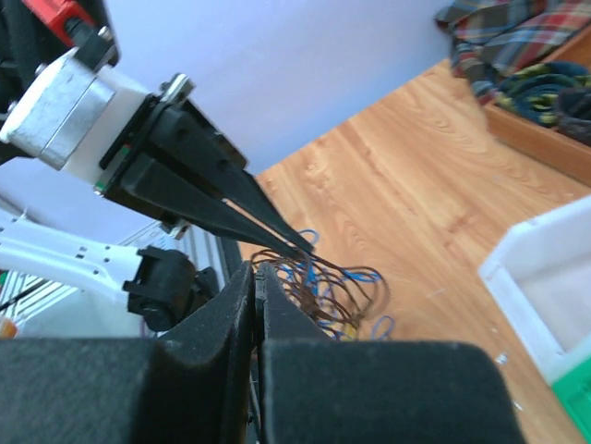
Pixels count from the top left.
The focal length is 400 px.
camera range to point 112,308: 69.8 centimeters
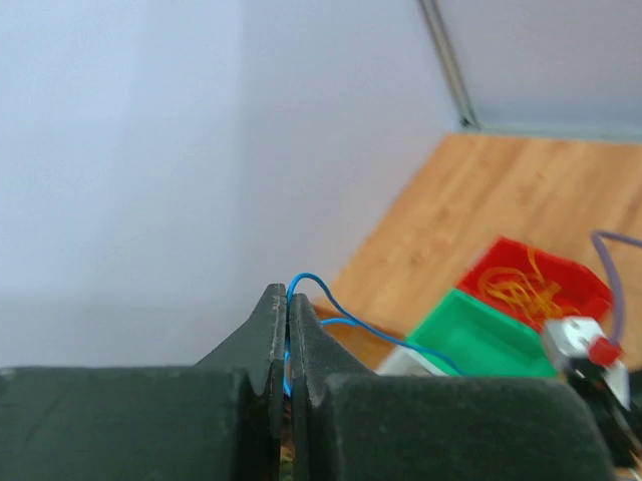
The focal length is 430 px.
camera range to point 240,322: 83.8 centimeters
